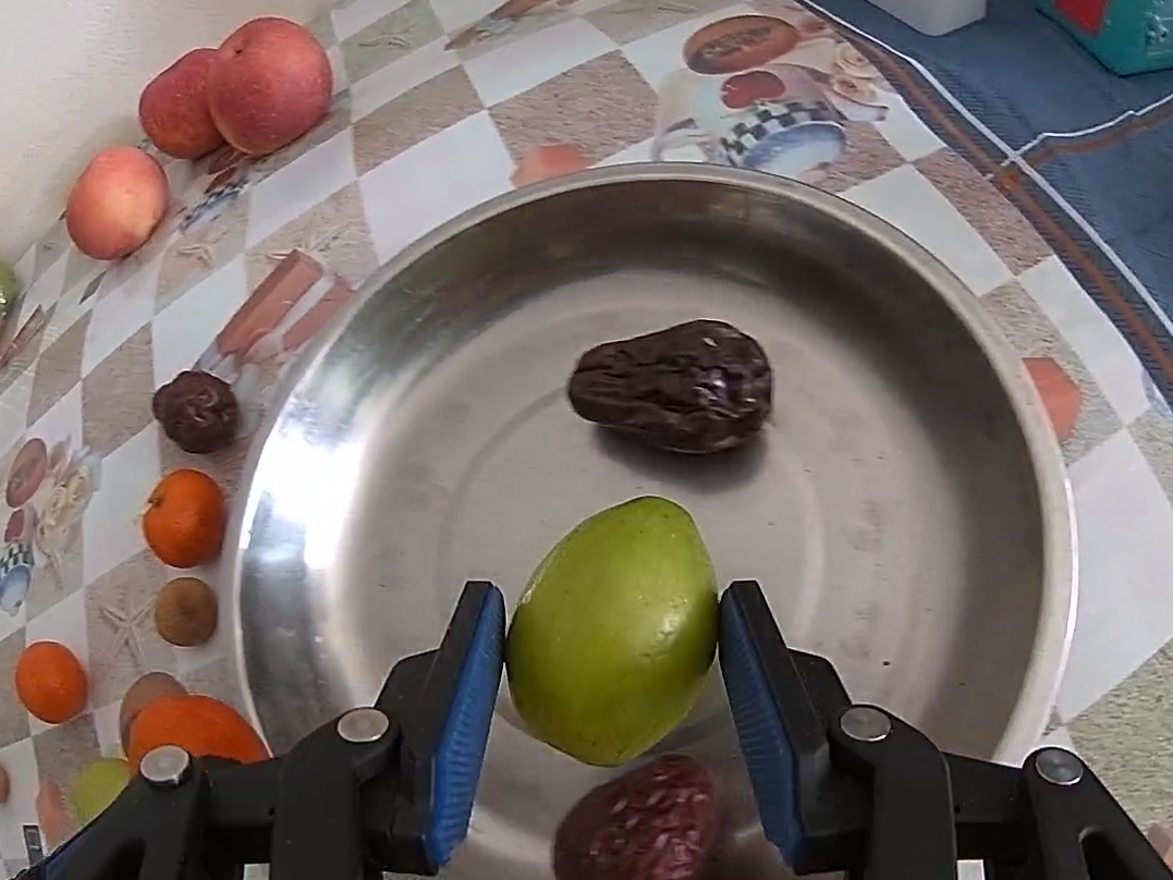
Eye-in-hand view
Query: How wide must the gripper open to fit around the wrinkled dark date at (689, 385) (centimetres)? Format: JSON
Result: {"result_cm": 3.4}
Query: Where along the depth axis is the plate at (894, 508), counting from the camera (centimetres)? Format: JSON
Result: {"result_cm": 16.9}
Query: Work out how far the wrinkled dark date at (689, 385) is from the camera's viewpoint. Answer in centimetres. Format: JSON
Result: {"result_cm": 16.7}
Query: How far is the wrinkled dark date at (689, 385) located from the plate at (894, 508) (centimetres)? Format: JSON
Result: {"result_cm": 6.6}
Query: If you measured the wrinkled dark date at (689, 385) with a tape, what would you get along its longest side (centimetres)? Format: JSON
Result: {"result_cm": 5.3}
